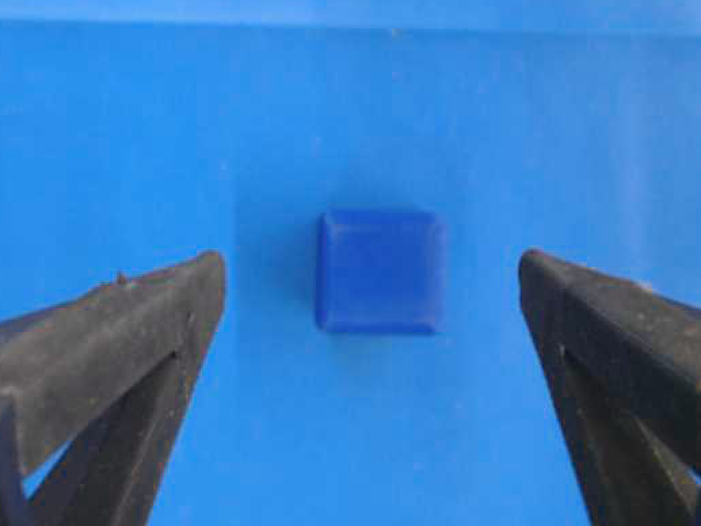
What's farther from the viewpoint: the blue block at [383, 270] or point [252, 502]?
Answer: Point [252, 502]
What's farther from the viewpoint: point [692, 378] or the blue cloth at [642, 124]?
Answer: The blue cloth at [642, 124]
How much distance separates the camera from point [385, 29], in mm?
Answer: 297 millimetres
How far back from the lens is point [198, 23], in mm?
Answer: 296 millimetres
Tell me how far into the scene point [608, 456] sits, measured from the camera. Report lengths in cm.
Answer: 12.9 centimetres
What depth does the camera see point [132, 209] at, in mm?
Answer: 299 millimetres
